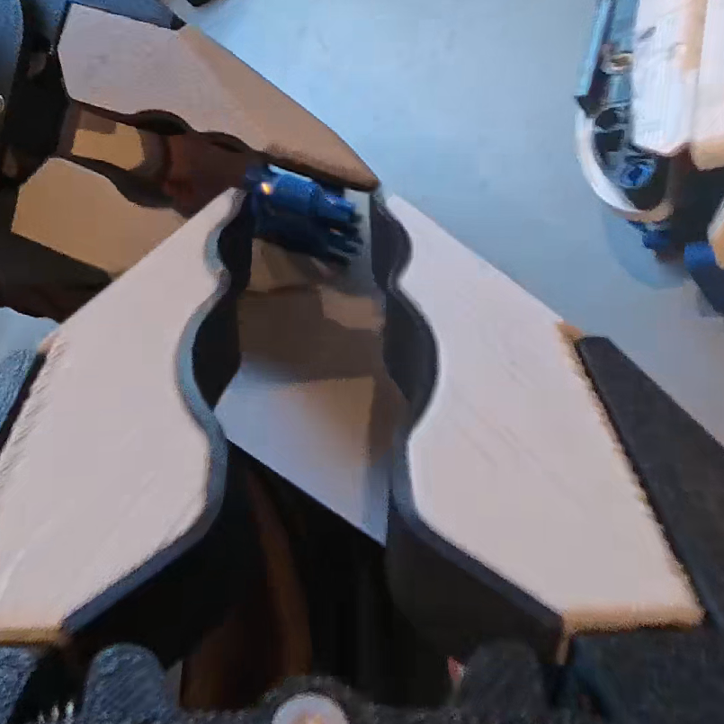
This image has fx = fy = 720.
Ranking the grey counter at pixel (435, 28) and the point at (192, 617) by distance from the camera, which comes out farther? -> grey counter at pixel (435, 28)
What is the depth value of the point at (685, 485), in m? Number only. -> 0.081
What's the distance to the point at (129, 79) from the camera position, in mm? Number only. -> 175
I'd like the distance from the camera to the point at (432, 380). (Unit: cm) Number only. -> 9.8
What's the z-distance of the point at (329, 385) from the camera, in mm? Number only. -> 227
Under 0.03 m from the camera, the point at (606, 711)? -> No.
